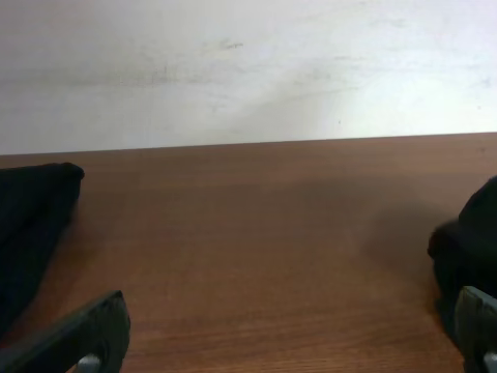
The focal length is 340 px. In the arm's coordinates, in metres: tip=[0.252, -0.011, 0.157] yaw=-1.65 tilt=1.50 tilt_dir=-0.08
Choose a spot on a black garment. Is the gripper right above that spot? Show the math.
Black garment: pixel (18, 200)
Going straight down, the gripper lands: below the picture
Error right in the picture ≈ -0.271 m
Error up in the picture ≈ 0.209 m
Picture right, in the arm's axes = (cos(yaw), sin(yaw)) = (cos(-1.65), sin(-1.65)) = (-0.079, -0.997)
Picture up, in the arm's axes = (-sin(yaw), cos(yaw)) = (0.997, -0.079)
Move = error right * picture right + error up * picture up = -0.271 * (-0.079, -0.997) + 0.209 * (0.997, -0.079) = (0.230, 0.254) m
New position = tip + move = (0.252, -0.011) + (0.230, 0.254) = (0.482, 0.243) m
Length of the move = sqrt(0.230^2 + 0.254^2) = 0.343 m
Lined up (within 0.02 m)? 0.343 >= 0.02, so no
